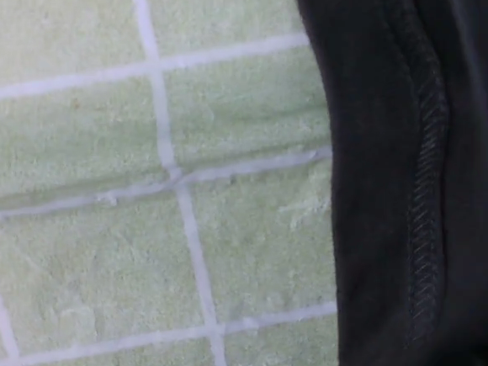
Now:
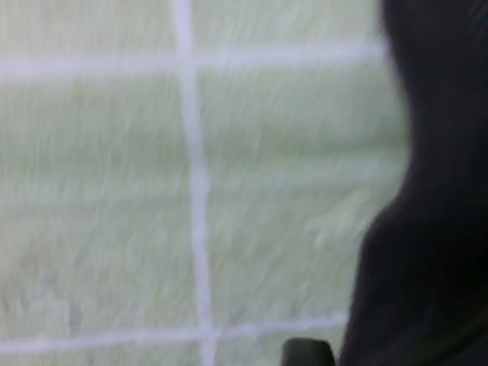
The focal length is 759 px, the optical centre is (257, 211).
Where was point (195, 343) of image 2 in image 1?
[205, 341]
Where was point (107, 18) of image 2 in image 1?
[89, 40]
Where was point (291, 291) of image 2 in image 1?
[285, 277]
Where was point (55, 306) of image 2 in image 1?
[81, 309]
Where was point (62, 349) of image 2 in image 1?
[93, 354]
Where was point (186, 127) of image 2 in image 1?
[163, 123]
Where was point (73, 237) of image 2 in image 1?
[88, 238]
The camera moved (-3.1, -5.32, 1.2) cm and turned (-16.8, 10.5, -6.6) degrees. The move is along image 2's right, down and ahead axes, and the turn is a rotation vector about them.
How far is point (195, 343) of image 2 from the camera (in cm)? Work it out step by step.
In image 1: (205, 341)
Lens distortion: small
With the camera's turn undone = (205, 341) rotated by (16.8, -10.5, 6.6) degrees = (60, 102)
Shift in y = 102 - 343 = -241 px
Pixels from centre = 102 - 211 = -109 px
Depth = (focal length · move down - pixels from centre · move ahead) / shift = (759 · (-5.32) - (-109) · 1.2) / (-241) = (-4037.88 - (-130.8)) / (-241) = -3907.08 / (-241) = 16.2 cm
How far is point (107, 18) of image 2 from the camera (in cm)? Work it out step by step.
In image 1: (89, 40)
Lens distortion: small
With the camera's turn undone = (89, 40) rotated by (16.8, -10.5, 6.6) degrees = (-59, -271)
Shift in y = -271 - 18 = -289 px
Pixels from centre = -271 - 211 = -482 px
Depth = (focal length · move down - pixels from centre · move ahead) / shift = (759 · (-5.32) - (-482) · 1.2) / (-289) = (-4037.88 - (-578.4)) / (-289) = -3459.48 / (-289) = 12.0 cm
